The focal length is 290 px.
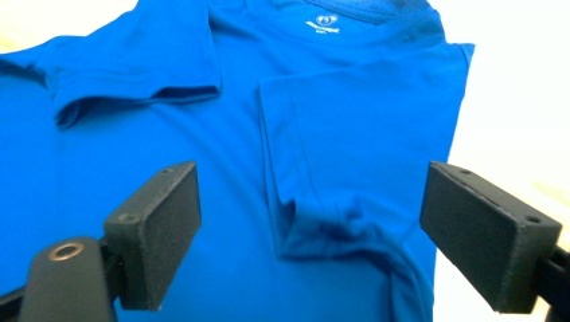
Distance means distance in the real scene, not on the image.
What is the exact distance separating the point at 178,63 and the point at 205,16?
46 millimetres

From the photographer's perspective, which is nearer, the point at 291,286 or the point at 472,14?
the point at 291,286

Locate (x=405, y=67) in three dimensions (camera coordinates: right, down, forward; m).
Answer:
(0.084, -0.065, 0.203)

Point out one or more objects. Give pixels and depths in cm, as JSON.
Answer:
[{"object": "folded sleeve", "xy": [323, 222], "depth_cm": 14.0}]

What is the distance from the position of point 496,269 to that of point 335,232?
76mm

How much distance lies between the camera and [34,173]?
16.6 cm

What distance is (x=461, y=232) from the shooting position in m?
0.079

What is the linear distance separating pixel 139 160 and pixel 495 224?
0.168 meters

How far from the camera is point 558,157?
0.545 ft

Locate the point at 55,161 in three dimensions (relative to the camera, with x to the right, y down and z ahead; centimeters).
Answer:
(-13.4, 0.1, 17.0)

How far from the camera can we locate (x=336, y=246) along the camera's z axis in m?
0.138

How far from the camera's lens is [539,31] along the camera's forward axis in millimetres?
224

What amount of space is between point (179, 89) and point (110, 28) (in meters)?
0.085

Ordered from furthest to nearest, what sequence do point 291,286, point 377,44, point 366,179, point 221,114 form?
1. point 377,44
2. point 221,114
3. point 366,179
4. point 291,286

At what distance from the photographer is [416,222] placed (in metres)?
0.147

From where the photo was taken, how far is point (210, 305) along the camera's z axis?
0.129 metres

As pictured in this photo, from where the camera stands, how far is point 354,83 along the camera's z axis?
0.197 metres

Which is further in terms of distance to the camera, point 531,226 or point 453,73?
point 453,73
